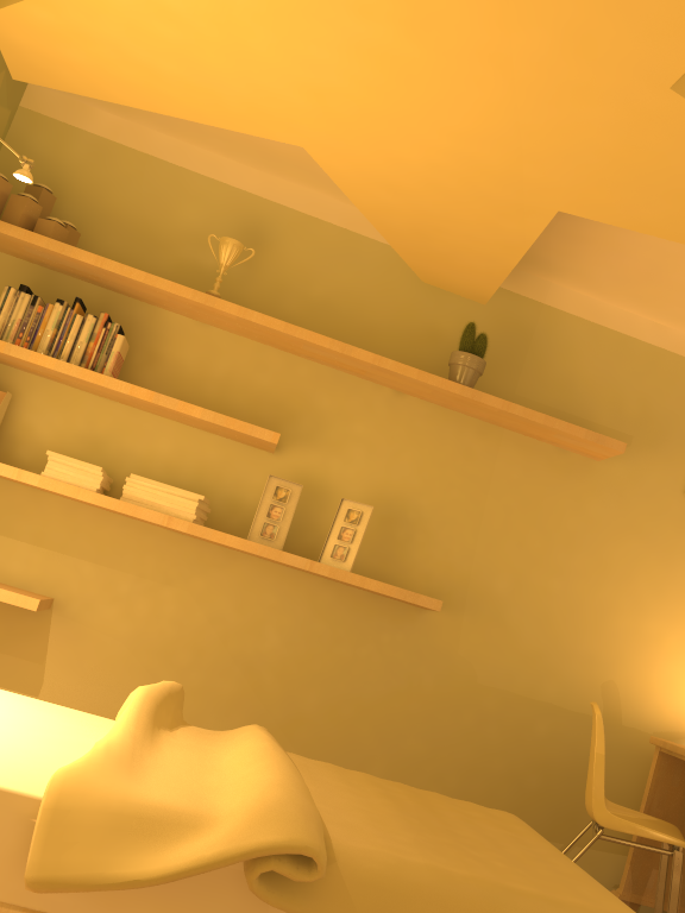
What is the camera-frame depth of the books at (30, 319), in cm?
380.3
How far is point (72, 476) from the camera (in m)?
3.79
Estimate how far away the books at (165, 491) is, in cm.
384.6
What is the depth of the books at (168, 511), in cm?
384.1
